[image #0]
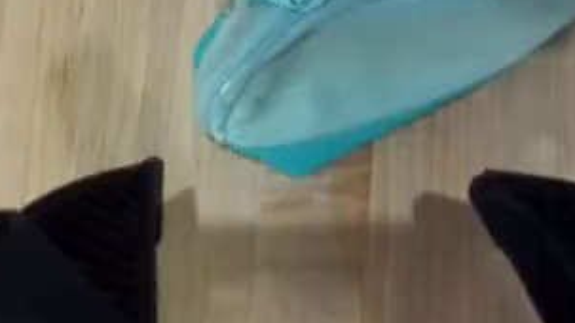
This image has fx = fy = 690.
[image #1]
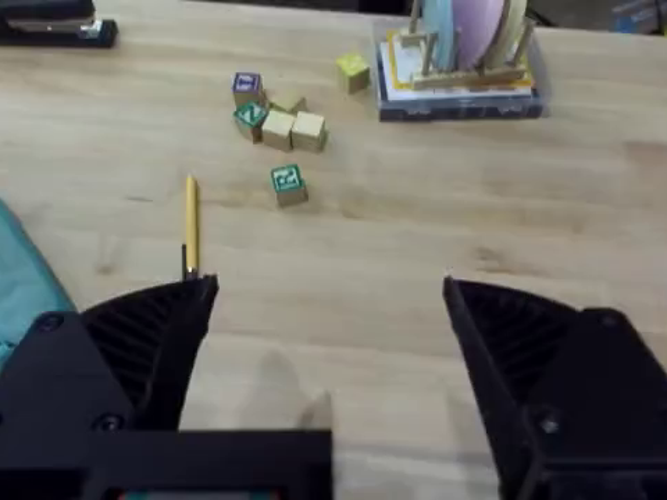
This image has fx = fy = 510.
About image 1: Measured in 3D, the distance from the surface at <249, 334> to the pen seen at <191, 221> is 13.5 cm.
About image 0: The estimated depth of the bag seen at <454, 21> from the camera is 25.3 cm.
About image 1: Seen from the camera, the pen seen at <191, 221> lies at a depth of 52.0 cm.
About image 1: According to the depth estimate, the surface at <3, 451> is 10.2 cm from the camera.
